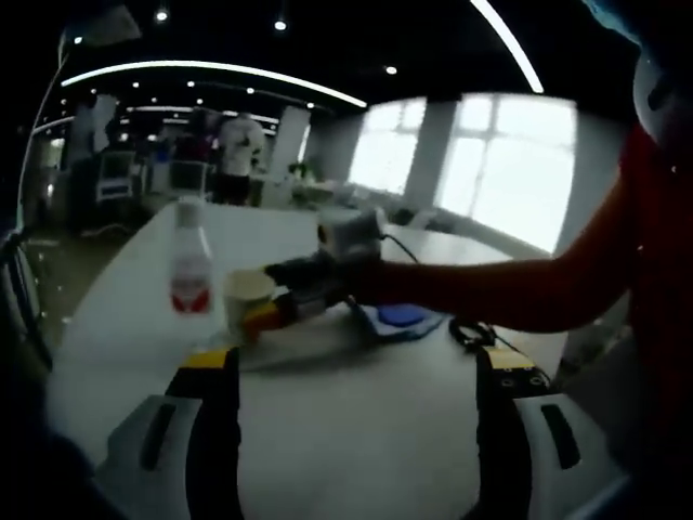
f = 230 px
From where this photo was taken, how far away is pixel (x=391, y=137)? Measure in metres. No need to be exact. 3.71 m or so.
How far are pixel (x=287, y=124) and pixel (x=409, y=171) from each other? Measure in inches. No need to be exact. About 140 in apart.
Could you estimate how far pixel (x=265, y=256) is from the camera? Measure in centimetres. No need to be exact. About 53 cm.
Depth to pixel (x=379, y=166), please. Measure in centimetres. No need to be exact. Estimated at 395 cm.
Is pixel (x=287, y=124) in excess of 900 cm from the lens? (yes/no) No.
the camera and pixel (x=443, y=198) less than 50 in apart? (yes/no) No.
